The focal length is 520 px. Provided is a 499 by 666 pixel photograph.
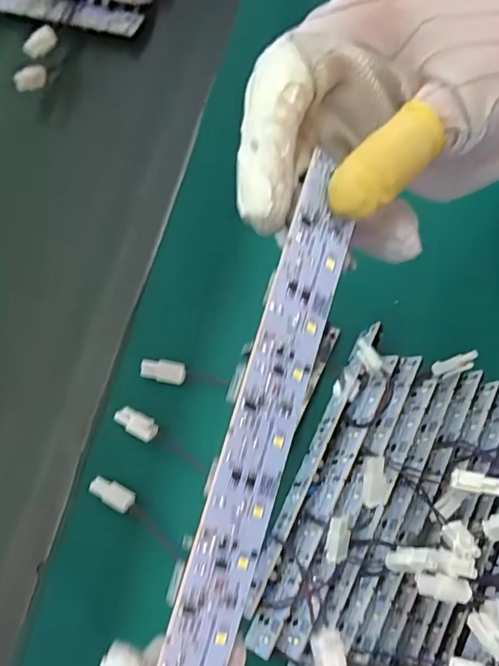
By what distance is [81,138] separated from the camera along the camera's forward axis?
0.48 meters

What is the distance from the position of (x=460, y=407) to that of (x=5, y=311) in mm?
424

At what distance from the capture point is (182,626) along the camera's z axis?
0.13 metres

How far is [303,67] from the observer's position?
0.19 meters

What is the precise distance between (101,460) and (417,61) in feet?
0.81

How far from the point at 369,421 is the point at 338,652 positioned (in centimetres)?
15.8

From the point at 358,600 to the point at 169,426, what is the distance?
0.510 ft

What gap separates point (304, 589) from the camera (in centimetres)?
26.3

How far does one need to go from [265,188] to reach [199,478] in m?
0.18

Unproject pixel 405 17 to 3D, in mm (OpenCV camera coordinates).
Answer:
(52, -93, 196)

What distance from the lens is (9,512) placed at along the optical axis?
48.1cm

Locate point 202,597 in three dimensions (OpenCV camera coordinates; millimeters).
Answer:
(-14, 80, 140)

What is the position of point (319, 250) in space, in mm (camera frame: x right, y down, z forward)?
(25, -23, 186)

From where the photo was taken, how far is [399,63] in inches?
7.84

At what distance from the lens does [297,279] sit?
0.587 feet

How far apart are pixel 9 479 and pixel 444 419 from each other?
41.4 centimetres

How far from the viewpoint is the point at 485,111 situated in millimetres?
186

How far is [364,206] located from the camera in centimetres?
18.5
